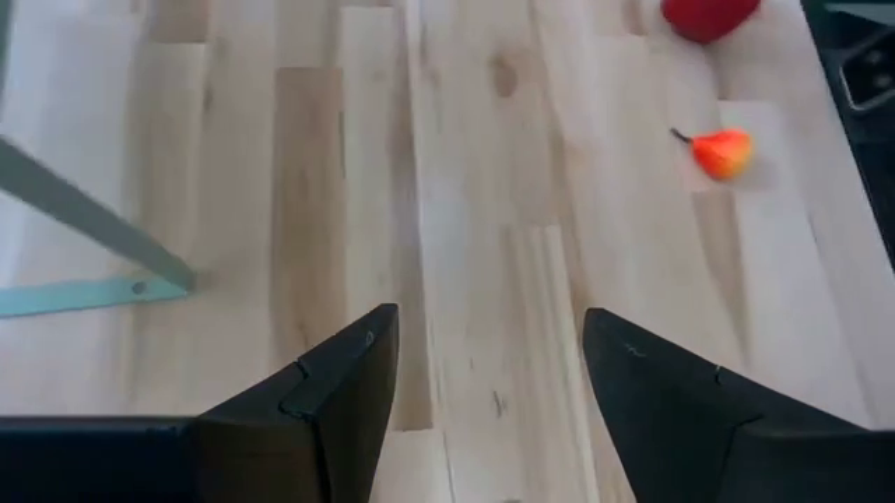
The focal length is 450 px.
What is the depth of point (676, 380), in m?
0.070
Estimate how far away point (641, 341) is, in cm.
8.5
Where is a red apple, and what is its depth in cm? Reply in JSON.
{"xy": [704, 20], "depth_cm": 31.2}
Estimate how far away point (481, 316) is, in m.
0.267
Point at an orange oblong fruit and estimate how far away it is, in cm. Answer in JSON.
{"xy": [722, 148], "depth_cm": 29.1}
